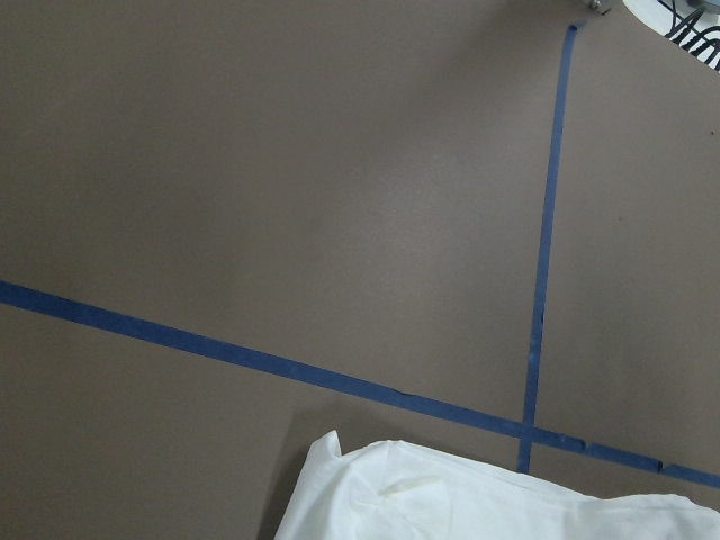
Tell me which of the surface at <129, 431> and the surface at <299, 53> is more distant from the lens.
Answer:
I think the surface at <299, 53>.
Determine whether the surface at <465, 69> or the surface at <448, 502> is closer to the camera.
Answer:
Looks like the surface at <448, 502>.
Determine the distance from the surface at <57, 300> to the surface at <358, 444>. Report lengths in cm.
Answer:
The distance is about 18 cm.
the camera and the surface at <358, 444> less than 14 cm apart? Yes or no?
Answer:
no
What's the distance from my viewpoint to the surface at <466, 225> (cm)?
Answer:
I'd say 36 cm.
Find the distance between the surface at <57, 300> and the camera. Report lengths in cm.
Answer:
The surface at <57, 300> sits about 26 cm away.
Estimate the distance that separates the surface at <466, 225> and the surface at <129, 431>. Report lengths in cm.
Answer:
About 24 cm apart.
